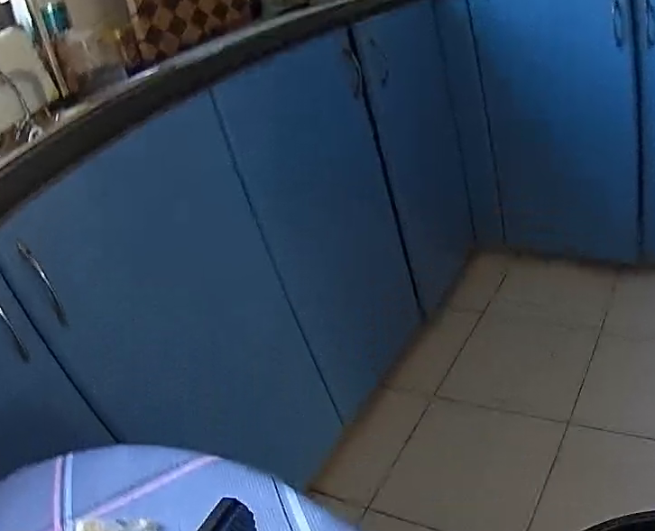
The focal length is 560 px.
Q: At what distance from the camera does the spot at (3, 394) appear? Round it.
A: The camera is 53 cm from the spot at (3, 394).
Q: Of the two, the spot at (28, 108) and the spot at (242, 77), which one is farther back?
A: The spot at (28, 108) is deeper.
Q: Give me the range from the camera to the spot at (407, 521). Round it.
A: Estimated at 89 cm.
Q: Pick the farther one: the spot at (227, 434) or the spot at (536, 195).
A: My answer is the spot at (536, 195).
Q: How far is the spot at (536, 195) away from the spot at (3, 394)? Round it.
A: It's about 121 cm.
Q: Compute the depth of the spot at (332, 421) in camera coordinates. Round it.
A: Roughly 103 cm from the viewpoint.
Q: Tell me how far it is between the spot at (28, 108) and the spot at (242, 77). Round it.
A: Close to 47 cm.
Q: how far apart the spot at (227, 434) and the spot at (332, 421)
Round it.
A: I get 27 cm.
